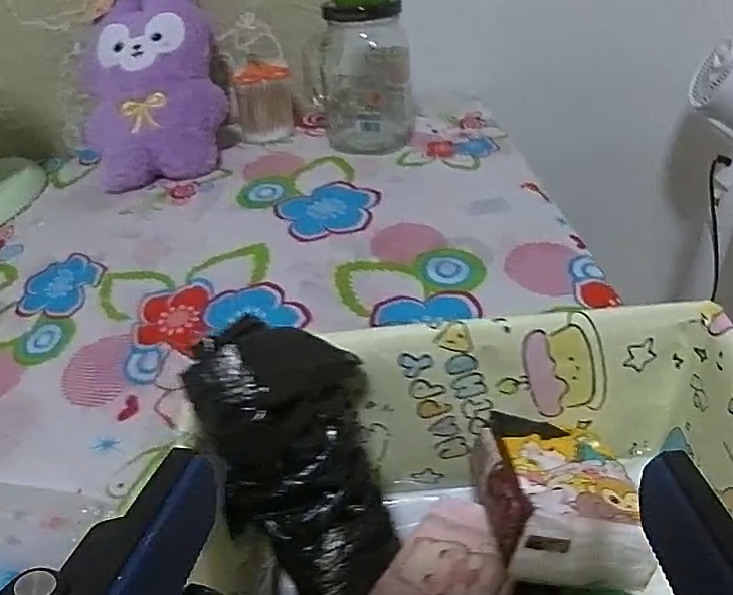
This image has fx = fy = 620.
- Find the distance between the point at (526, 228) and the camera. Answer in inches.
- 17.4 in
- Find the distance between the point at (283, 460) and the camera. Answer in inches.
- 7.2 in
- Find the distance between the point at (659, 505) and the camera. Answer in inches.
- 3.9 in
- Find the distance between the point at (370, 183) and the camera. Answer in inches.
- 20.4 in
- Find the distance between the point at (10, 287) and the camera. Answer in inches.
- 17.5 in
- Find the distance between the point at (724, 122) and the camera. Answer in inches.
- 22.5 in
